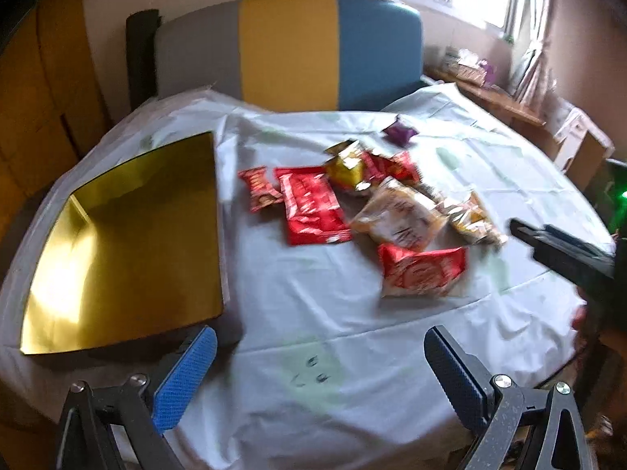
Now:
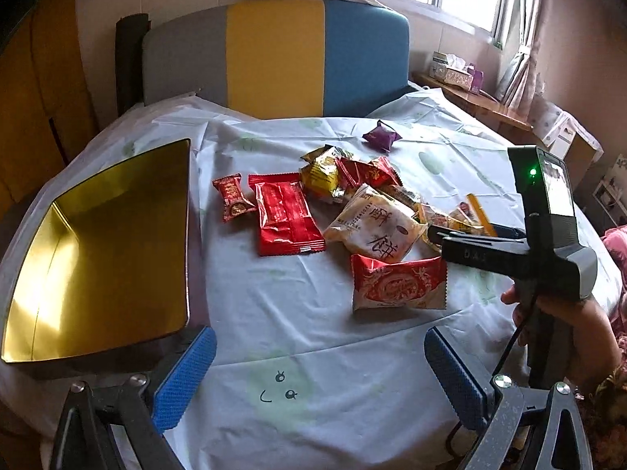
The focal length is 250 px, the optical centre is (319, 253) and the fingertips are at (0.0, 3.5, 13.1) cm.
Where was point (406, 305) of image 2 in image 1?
[430, 293]
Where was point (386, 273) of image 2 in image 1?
[411, 263]
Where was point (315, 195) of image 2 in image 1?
[340, 188]
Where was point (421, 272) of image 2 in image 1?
[443, 262]
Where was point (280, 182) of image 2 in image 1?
[306, 174]
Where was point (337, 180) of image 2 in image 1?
[361, 173]
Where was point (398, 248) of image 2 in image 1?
[422, 239]
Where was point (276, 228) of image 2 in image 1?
[304, 219]
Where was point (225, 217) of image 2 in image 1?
[252, 208]
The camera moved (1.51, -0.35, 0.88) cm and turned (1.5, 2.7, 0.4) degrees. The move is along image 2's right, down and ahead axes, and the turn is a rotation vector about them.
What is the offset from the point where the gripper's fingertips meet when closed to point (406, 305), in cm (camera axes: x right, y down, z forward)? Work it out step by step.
In image 1: (430, 293)
Lens distortion: too large to triangulate
Depth by eye ≈ 20.4 cm
Right of the camera ≈ 7.6 cm
Down from the camera ≈ 4.5 cm
From the fingertips = (right, down, depth) - fingertips = (7.6, 4.5, 20.4) - (0.0, 3.5, 13.1) = (7.6, 1.0, 7.3) cm
Would the fingertips close on that exact spot? no
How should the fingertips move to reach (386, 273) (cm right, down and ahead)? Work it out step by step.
In image 1: (411, 263)
Lens distortion: too large to triangulate
Depth by eye ≈ 19.2 cm
Right of the camera ≈ 5.3 cm
Down from the camera ≈ 1.6 cm
From the fingertips = (right, down, depth) - fingertips = (5.3, 1.6, 19.2) - (0.0, 3.5, 13.1) = (5.3, -1.9, 6.1) cm
Would the fingertips close on that exact spot? no
